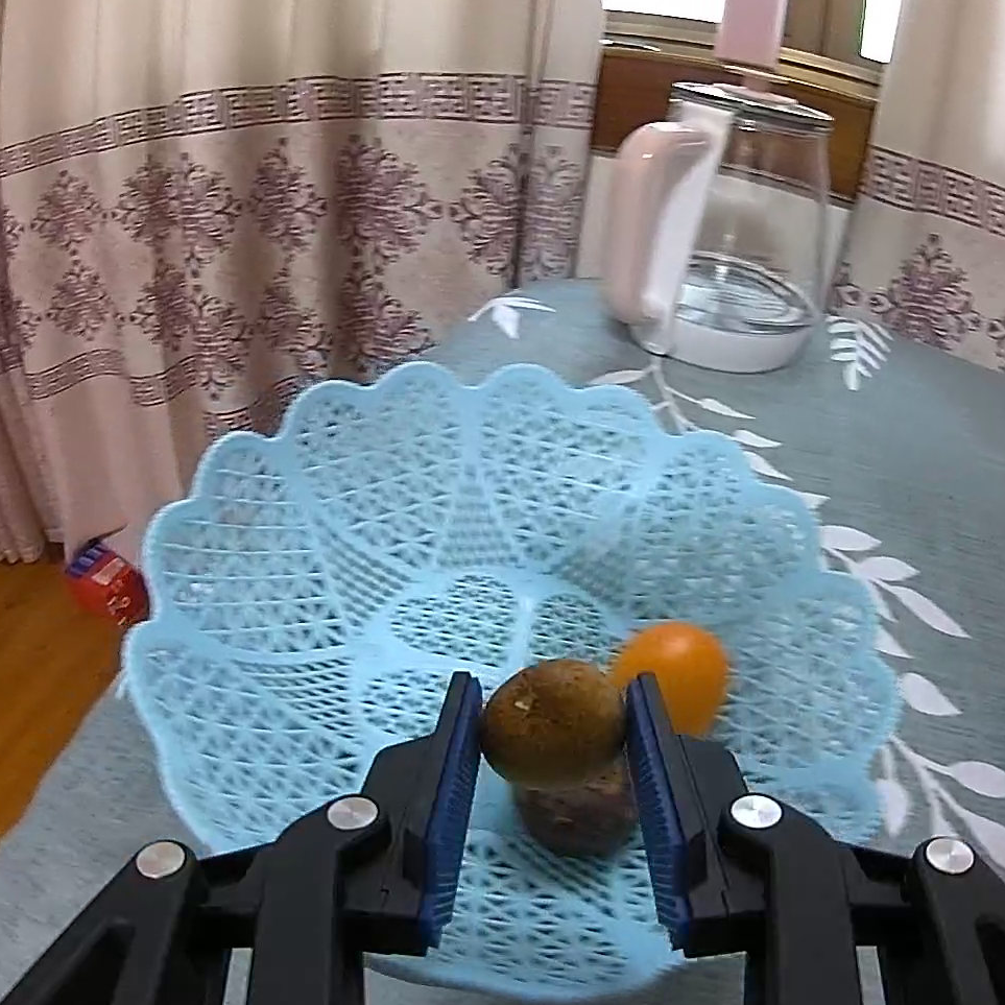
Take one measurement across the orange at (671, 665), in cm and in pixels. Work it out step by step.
Real span ~ 3.3 cm
Endpoints: (634, 637), (721, 704)
Apparent span = sqrt((721 - 634)**2 + (704 - 637)**2) = 110 px
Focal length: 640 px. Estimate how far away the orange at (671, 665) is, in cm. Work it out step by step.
Depth = focal length * real span / apparent span = 640 * 3.3 / 110 = 19.2 cm
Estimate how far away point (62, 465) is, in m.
0.938
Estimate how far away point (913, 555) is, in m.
0.282
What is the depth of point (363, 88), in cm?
53.0
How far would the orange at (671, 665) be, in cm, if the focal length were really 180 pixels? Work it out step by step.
Depth = focal length * real span / apparent span = 180 * 3.3 / 110 = 5.4 cm
